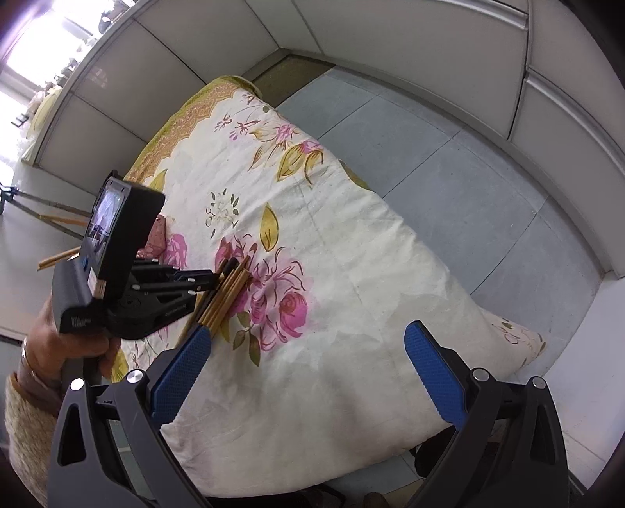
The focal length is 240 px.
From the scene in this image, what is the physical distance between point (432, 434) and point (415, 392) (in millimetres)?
45

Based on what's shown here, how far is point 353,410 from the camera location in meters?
0.164

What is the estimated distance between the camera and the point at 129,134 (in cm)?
79.1

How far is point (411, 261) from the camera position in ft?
0.587

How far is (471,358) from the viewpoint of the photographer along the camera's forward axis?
0.452 ft

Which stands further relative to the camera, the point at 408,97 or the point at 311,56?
the point at 311,56

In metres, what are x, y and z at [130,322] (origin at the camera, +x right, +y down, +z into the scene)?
(-0.119, 0.043, 0.125)

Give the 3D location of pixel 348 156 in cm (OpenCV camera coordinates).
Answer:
(11.1, -27.9, 61.6)

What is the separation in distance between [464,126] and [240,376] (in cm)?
75.2

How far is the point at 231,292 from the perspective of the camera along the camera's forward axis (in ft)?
0.795

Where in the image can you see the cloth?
(352, 313)

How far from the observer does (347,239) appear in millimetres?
208

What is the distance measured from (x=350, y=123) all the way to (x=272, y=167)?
51.1cm

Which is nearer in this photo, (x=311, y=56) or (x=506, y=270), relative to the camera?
(x=506, y=270)

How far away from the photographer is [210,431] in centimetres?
21.3

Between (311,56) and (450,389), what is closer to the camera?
(450,389)

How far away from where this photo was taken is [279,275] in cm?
23.0

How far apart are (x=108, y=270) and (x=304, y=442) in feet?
0.686
